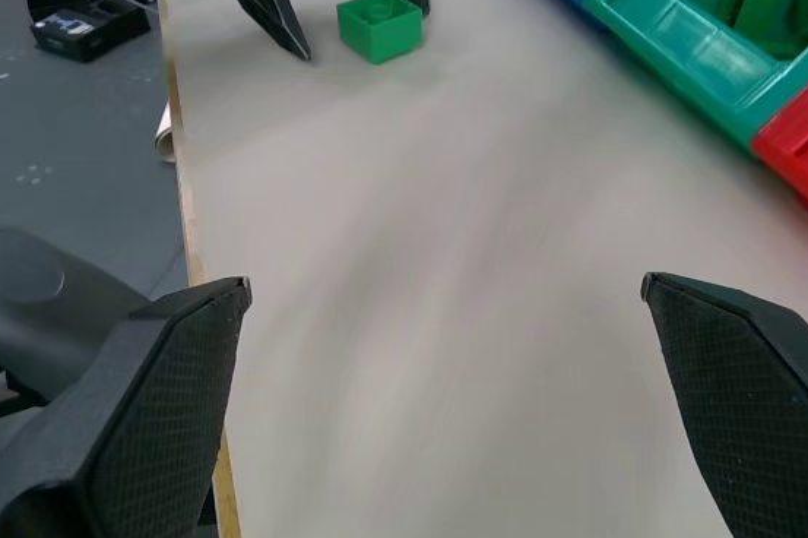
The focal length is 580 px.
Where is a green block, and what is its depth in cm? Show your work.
Pixel: (380, 25)
Opposite edges: (343, 39), (421, 14)
Span in the image = √((421 - 343)² + (39 - 14)²) = 82 px
Actual span ≈ 4.1 cm
Depth = focal length × actual span / span in the image = 580 × 4.1 / 82 = 29.0 cm
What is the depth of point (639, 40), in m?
0.25
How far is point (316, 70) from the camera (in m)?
0.28
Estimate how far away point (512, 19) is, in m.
0.32
